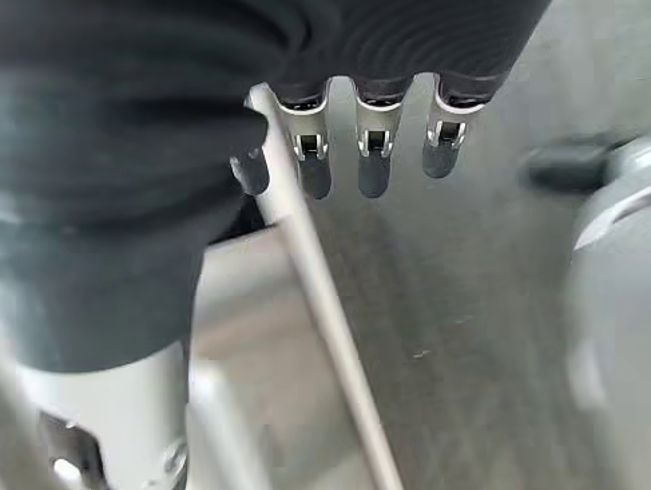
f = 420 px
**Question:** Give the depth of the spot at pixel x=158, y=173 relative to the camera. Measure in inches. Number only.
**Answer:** 2

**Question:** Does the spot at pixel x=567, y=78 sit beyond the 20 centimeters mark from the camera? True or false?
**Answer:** true

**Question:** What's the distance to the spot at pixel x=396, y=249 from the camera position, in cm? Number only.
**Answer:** 73

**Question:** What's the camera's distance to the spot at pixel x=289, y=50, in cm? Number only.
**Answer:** 7

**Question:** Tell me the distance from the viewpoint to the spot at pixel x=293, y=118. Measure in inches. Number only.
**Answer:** 6

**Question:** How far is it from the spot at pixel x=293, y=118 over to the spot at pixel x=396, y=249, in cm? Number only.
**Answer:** 61

